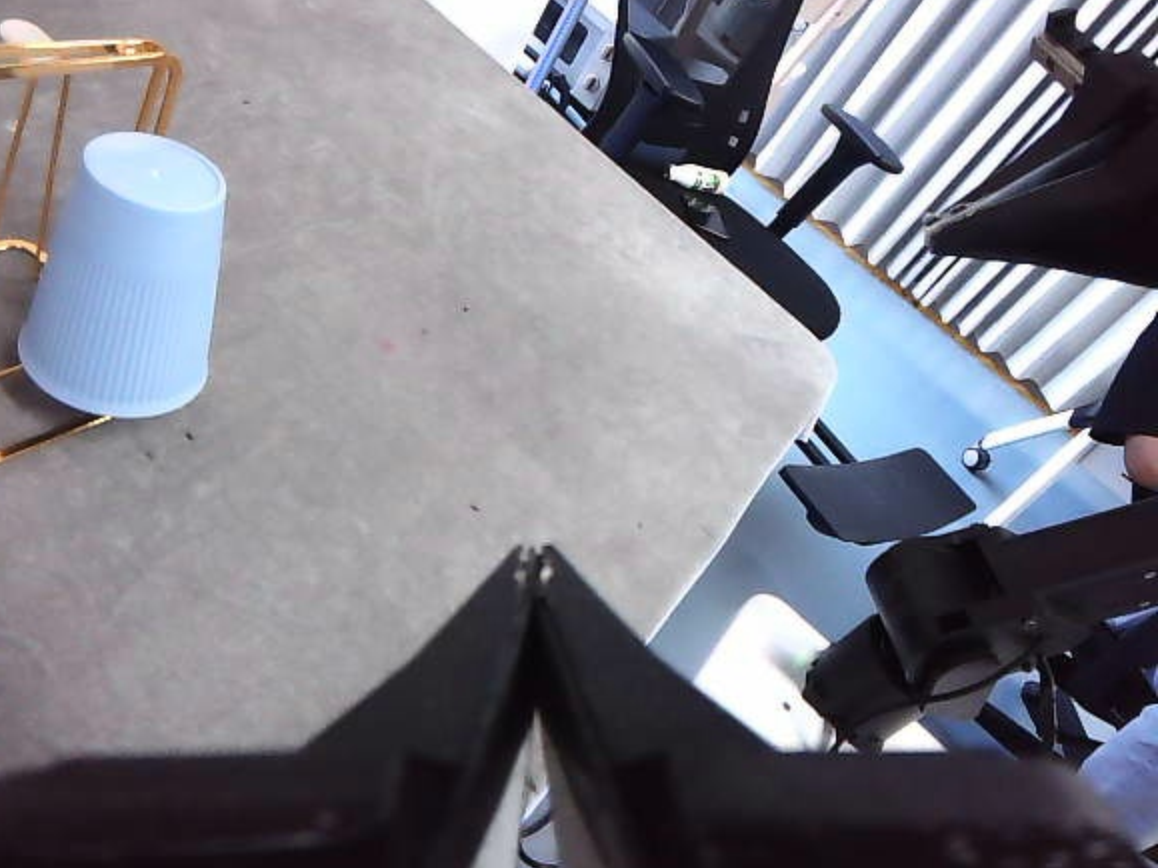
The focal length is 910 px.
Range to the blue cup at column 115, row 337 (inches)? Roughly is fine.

about 15in

